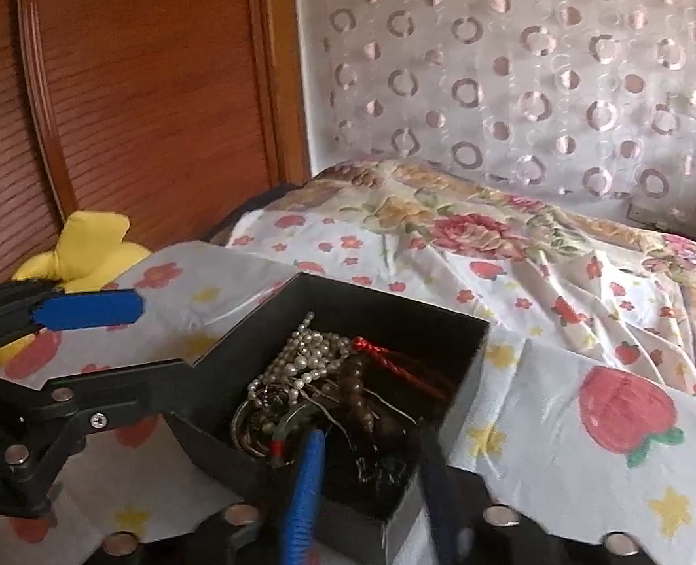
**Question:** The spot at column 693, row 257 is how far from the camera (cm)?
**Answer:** Approximately 81.5 centimeters.

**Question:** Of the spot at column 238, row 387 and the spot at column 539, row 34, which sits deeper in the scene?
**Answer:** I'd go with the spot at column 539, row 34.

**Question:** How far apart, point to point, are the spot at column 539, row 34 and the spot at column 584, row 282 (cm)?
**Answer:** Just about 131.9 centimeters.

